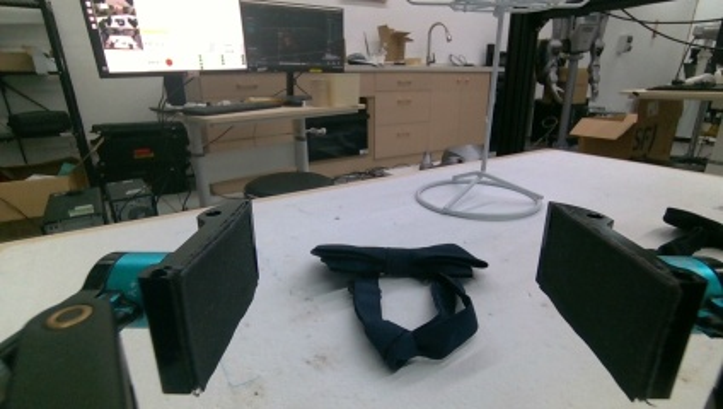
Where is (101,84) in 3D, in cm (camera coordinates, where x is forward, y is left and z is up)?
(248.6, 175.8, 80.6)

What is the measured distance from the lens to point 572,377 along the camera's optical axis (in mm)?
172

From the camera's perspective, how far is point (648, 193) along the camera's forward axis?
1.449 feet

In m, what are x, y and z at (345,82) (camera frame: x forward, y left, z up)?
(1.681, 0.069, 0.548)

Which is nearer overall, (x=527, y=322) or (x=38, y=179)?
(x=527, y=322)

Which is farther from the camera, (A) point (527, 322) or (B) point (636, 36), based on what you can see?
(B) point (636, 36)

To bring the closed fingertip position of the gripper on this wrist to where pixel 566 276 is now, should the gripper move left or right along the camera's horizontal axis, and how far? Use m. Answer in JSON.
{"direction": "right", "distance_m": 0.041}

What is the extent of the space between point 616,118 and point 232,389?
2.535m

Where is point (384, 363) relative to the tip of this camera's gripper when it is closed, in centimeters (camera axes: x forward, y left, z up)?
(6.9, -0.1, -7.3)

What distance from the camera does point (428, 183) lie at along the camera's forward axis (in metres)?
0.483

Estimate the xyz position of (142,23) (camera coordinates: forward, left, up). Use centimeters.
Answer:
(137.7, 82.0, 67.7)

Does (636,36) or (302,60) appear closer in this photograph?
(302,60)

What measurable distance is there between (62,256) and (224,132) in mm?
2310

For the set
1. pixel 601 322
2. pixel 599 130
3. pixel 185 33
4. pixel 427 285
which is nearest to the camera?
pixel 601 322

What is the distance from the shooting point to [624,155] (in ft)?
6.668

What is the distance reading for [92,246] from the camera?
12.25 inches

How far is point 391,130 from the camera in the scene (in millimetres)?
3128

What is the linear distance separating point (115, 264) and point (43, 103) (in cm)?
322.8

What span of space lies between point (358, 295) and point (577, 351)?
0.393 feet

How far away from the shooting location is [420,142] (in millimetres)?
3308

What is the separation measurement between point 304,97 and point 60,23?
5.993 feet

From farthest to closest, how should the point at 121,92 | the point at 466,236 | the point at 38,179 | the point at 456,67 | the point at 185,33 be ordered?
the point at 456,67 → the point at 121,92 → the point at 38,179 → the point at 185,33 → the point at 466,236

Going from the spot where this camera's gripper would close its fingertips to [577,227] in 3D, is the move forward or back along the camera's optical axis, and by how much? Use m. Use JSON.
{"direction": "back", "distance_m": 0.024}

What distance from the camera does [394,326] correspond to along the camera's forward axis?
187 mm

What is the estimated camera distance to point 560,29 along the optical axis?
3.423 meters

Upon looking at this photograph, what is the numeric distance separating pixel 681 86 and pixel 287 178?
1949mm

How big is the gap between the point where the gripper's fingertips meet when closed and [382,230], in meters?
0.227
